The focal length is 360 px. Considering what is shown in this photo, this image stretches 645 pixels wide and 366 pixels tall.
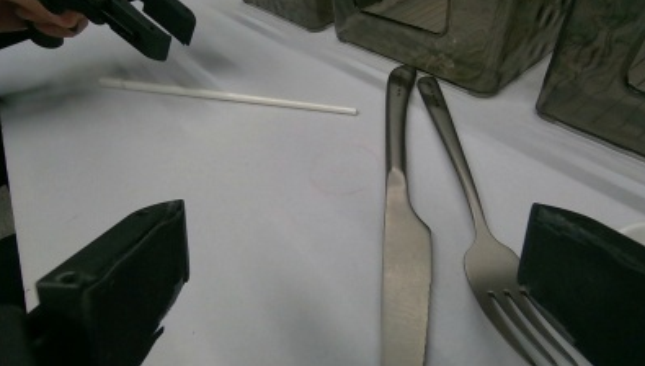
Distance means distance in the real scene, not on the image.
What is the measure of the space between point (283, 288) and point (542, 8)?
0.679 feet

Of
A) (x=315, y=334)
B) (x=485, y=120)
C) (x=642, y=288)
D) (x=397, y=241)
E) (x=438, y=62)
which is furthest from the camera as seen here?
(x=438, y=62)

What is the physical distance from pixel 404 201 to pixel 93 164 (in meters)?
0.21

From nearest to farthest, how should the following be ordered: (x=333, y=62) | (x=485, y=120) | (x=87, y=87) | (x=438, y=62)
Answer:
(x=485, y=120) → (x=438, y=62) → (x=333, y=62) → (x=87, y=87)

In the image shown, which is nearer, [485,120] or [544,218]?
[544,218]

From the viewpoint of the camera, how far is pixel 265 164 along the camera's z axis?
0.21 m

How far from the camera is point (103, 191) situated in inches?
8.71

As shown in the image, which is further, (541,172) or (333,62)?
(333,62)

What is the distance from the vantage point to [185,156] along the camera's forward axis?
23.2 cm

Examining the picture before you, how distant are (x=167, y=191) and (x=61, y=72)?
0.26m

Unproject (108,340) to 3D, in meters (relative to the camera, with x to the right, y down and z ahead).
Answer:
(-0.036, 0.026, 0.058)

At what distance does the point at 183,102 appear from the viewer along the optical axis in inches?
10.97

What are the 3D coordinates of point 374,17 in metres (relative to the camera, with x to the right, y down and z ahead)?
(0.037, -0.118, 0.253)

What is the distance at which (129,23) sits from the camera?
0.23 m

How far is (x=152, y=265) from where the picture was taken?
0.07 meters

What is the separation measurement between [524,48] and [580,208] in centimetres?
10.7

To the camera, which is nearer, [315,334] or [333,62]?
[315,334]

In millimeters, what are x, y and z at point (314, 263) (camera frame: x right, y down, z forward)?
(-4, 37, 161)

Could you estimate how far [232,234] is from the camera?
18.1cm

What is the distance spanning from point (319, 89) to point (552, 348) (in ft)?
0.67

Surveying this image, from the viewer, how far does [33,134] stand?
284mm

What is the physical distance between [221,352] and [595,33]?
0.21 m

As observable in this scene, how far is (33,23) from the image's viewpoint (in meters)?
0.25
